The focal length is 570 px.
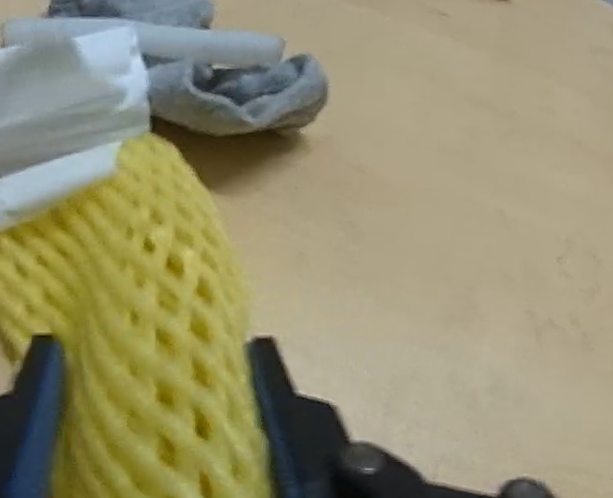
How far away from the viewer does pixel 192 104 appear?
161 mm

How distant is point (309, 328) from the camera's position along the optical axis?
0.514ft

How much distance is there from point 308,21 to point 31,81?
0.172m

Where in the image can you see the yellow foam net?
[150, 315]

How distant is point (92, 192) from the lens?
5.19 inches

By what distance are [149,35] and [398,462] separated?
0.166 meters

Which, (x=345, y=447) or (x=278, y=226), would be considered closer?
(x=345, y=447)

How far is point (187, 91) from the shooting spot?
157 mm

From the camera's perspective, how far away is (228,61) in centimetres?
19.2

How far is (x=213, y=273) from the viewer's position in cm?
12.0

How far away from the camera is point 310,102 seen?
0.177 metres

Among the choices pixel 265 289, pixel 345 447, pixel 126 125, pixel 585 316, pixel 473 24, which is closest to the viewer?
pixel 345 447

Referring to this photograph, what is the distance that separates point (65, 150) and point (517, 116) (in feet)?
0.688

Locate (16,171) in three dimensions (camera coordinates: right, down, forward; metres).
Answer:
(-0.077, -0.021, 0.137)

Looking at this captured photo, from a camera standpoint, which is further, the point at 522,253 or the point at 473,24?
the point at 473,24

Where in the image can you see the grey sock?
(244,91)

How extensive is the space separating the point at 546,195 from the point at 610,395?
89mm

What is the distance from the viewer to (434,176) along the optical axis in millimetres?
213

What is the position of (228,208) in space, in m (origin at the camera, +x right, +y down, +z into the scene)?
(-0.024, -0.013, 0.176)
